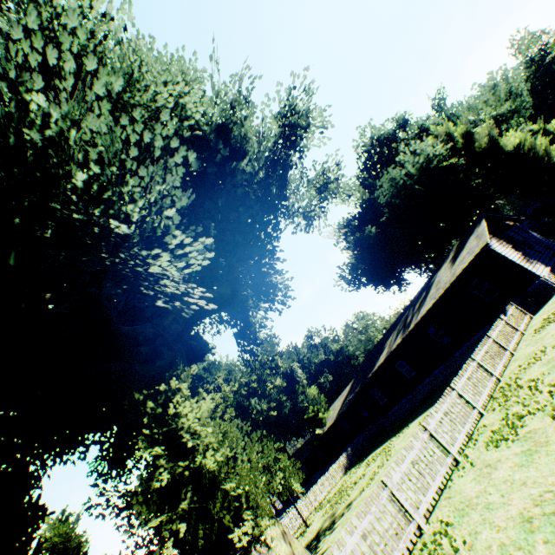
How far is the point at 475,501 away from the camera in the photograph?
5.96 meters

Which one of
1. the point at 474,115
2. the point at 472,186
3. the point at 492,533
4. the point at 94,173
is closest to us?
the point at 492,533

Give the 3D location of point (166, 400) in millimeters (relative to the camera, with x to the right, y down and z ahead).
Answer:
(-3695, 4101, 9273)

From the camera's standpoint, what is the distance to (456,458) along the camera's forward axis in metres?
8.23

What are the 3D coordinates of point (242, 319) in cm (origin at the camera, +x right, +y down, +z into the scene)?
(-384, 460, 3034)

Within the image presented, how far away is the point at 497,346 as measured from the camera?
13117 millimetres

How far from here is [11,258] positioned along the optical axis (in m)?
10.5

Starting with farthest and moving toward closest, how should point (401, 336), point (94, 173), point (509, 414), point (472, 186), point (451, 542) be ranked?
point (472, 186) > point (401, 336) > point (94, 173) > point (509, 414) > point (451, 542)

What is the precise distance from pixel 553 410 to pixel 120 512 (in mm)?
10856

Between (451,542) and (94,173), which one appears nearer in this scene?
(451,542)

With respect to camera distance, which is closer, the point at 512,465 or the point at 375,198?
the point at 512,465

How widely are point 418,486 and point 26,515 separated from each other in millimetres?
22223

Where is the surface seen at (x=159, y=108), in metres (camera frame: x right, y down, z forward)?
(-5.94, -8.53, 14.04)

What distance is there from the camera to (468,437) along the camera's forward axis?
8.98 m

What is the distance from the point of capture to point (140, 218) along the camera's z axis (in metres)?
10.1

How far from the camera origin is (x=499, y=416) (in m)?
8.58

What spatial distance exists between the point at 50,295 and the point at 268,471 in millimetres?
19134

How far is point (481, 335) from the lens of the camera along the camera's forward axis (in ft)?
65.7

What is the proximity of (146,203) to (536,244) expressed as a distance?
27.5 m

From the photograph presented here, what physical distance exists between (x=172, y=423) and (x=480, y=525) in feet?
26.7

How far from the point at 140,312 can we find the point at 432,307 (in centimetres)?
2236

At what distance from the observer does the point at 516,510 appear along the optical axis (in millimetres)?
4793
